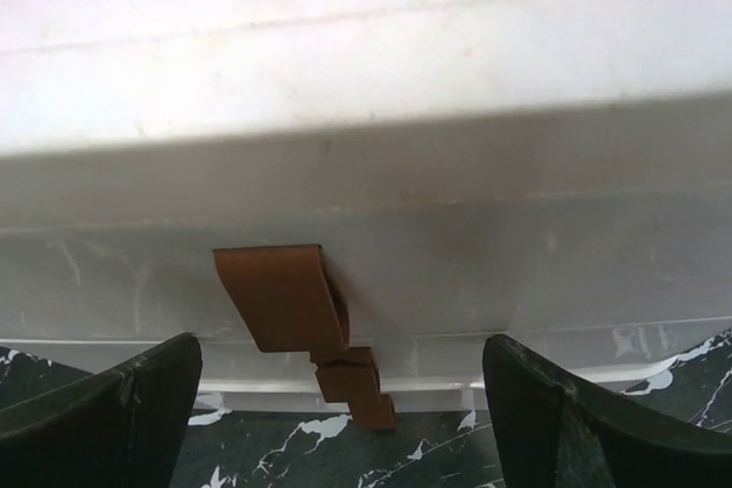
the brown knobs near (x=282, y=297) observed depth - 10.3 cm.
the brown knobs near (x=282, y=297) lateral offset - Left 0.9 cm.
